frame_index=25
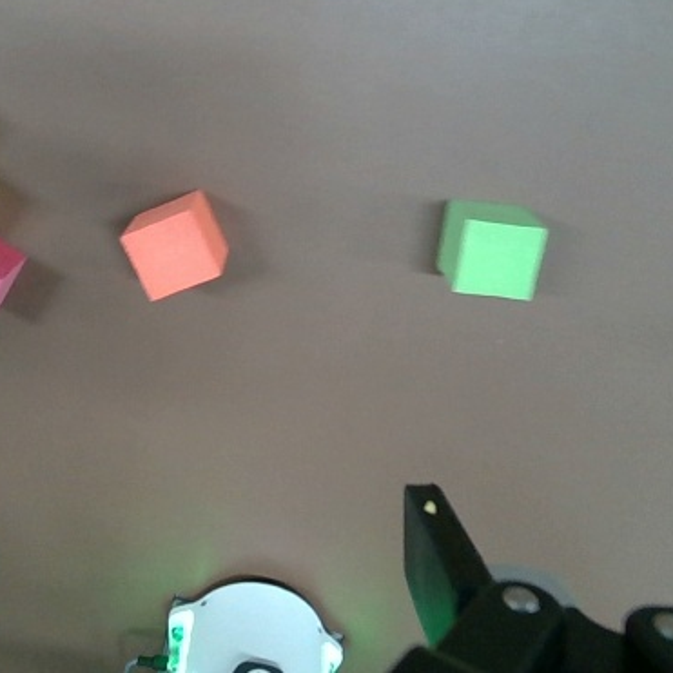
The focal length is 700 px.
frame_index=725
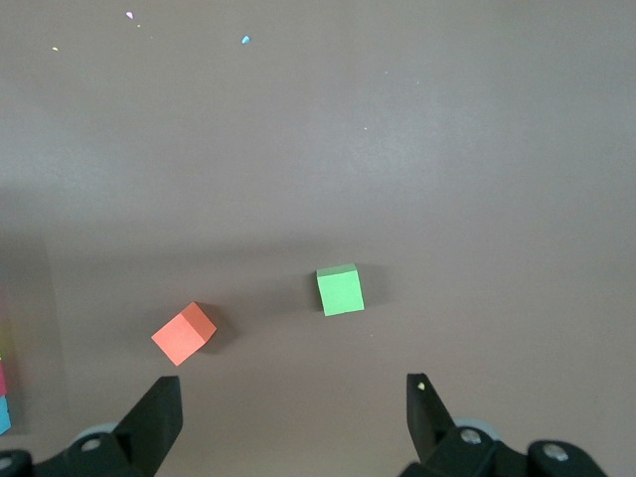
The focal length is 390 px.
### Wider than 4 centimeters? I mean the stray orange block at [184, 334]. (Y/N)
Y

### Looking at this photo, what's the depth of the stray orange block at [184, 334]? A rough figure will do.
~57 centimeters

